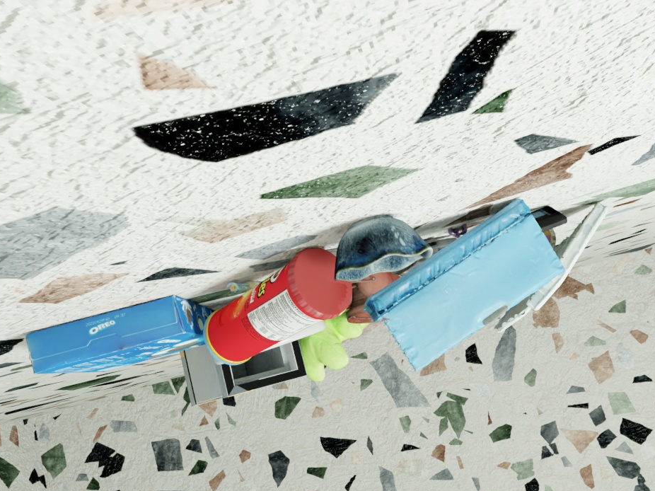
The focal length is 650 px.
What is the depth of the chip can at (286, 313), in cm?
81.3
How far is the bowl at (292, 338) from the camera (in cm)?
100.2
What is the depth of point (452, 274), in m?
0.762
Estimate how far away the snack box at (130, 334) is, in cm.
92.7
